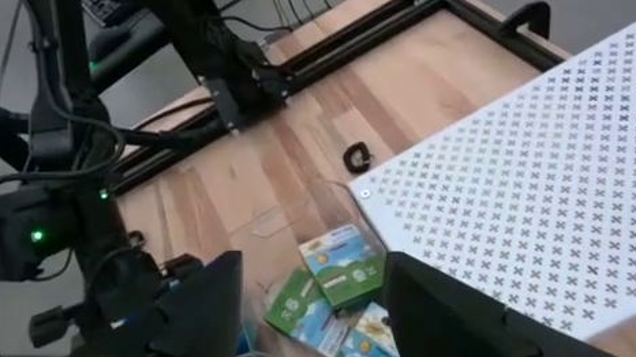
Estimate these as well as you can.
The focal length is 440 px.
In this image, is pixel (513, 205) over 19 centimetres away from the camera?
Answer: yes
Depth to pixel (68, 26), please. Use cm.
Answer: Pixel (68, 26) sits 40.3 centimetres from the camera.
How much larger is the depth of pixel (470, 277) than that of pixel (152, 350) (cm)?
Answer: Pixel (470, 277) sits deeper in the scene than pixel (152, 350), by 29.9 centimetres.
